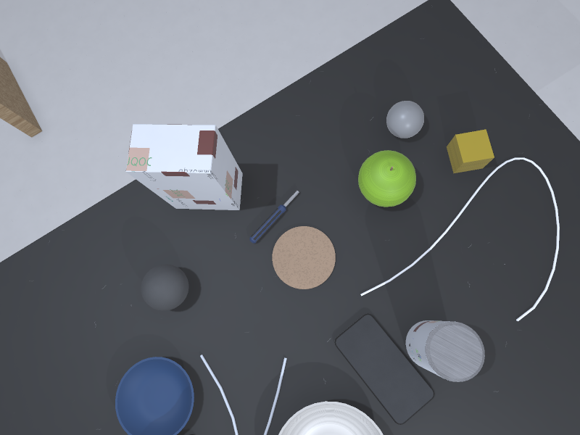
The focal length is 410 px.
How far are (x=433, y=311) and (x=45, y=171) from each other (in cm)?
163.7

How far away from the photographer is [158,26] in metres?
1.779

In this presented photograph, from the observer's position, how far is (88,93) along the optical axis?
5.661 ft

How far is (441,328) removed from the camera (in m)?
0.470

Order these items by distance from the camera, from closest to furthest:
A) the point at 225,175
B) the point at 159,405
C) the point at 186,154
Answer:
the point at 186,154, the point at 225,175, the point at 159,405

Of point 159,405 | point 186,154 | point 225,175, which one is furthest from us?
point 159,405

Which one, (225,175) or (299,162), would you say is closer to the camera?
(225,175)

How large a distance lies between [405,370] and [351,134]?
1.201 ft

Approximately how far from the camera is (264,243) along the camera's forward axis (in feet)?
2.078

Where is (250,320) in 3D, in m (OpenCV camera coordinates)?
(-0.059, 0.153, 0.608)

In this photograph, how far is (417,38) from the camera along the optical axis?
0.697m

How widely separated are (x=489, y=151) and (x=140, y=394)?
0.617m

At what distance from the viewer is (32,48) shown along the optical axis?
70.92 inches

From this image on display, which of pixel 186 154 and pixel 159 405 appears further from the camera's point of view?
pixel 159 405

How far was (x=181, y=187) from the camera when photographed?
1.774ft

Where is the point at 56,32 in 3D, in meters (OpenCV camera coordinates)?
(-1.035, -0.820, 1.811)

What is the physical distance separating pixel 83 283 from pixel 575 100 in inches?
69.81

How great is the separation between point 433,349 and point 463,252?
7.78 inches

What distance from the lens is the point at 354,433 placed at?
0.555 m

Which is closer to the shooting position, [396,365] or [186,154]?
[186,154]

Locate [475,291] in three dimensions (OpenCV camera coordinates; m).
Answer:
(0.271, 0.107, 0.593)

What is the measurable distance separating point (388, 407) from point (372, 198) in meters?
0.289

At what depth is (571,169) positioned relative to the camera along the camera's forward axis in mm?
624
